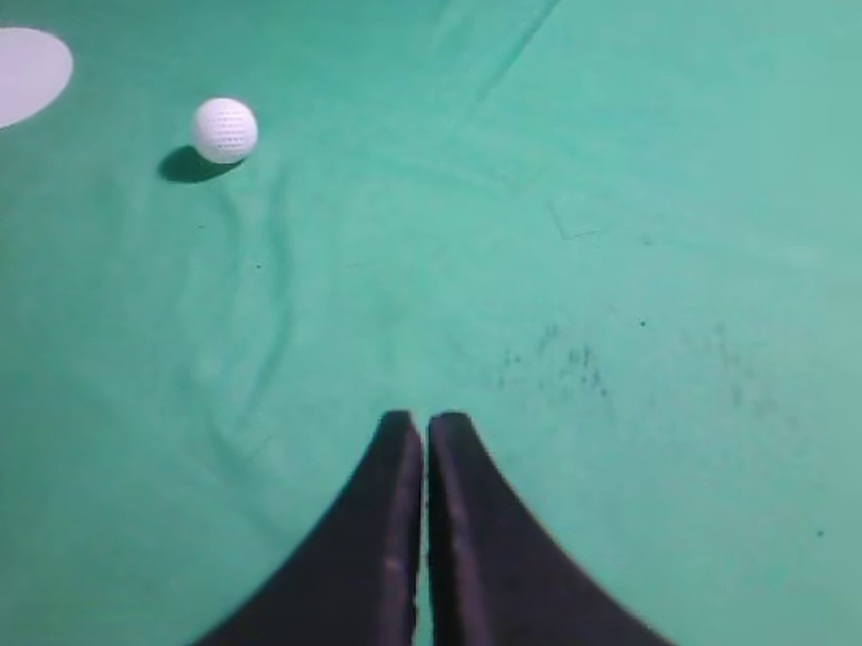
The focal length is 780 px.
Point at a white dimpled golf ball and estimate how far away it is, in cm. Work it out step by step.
Pixel: (224, 123)
Edges: (194, 130), (257, 130)
Span in the image = 257 − 194 = 63 px
Physical span ≈ 3.9 cm
Depth = focal length × physical span / span in the image = 780 × 3.9 / 63 = 48.3 cm
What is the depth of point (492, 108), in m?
0.510
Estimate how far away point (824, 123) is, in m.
0.461
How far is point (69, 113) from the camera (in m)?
0.570
